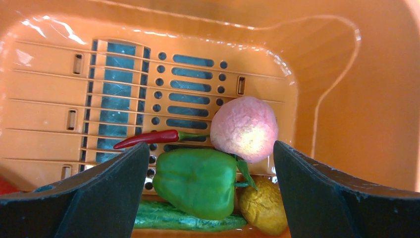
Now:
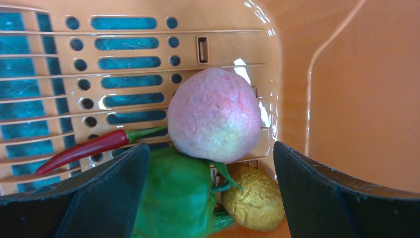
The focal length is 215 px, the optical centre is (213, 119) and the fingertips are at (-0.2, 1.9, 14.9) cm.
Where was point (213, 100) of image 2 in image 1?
[247, 112]
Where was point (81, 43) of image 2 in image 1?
[164, 68]
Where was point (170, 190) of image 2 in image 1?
[208, 170]
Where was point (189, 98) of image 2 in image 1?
[231, 110]
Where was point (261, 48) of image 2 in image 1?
[283, 91]
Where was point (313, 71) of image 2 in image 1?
[319, 109]
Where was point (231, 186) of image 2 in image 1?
[249, 184]
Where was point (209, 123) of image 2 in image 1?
[243, 126]
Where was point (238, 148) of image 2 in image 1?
[260, 148]
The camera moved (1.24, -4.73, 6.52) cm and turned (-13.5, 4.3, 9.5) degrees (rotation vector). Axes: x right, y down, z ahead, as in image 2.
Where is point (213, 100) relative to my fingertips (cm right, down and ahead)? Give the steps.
Match in image 1: (247, 112)
Lens distortion: small
With the camera's turn undone = (247, 112) rotated by (13.5, -4.3, -9.5) degrees = (226, 56)
Parallax in y = 56 - 100 = -44 px
Pixels from centre = 56 - 119 = -63 px
Depth = (focal length * move down - pixels from centre * move ahead) / parallax = (215 * (-4.73) - (-63) * 6.52) / (-44) = (-1016.95 - (-410.76)) / (-44) = -606.19 / (-44) = 13.8 cm
Right of the camera = (x - centre x) * depth / focal length = (213 - 213) * 13.8 / 215 = 0.0 cm
Down from the camera = (y - centre y) * depth / focal length = (100 - 119) * 13.8 / 215 = -1.2 cm
From the fingertips = (right, down, depth) - fingertips = (0.0, -1.2, 13.8) - (-0.2, 1.9, 14.9) = (0.2, -3.1, -1.1) cm
Between the fingers? no
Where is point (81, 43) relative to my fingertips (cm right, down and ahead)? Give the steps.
Match in image 1: (164, 68)
Lens distortion: small
With the camera's turn undone = (164, 68) rotated by (13.5, -4.3, -9.5) degrees = (128, 20)
Parallax in x = 128 - 81 = 47 px
Pixels from centre = 128 - 213 = -85 px
Depth = (focal length * move right - pixels from centre * move ahead) / parallax = (215 * 1.24 - (-85) * 6.52) / 47 = (266.6 - (-554.2)) / 47 = 820.8 / 47 = 17.5 cm
Right of the camera ≈ -10.9 cm
Down from the camera ≈ -6.3 cm
From the fingertips = (right, down, depth) - fingertips = (-10.9, -6.3, 17.5) - (-0.2, 1.9, 14.9) = (-10.7, -8.2, 2.6) cm
Between the fingers? no
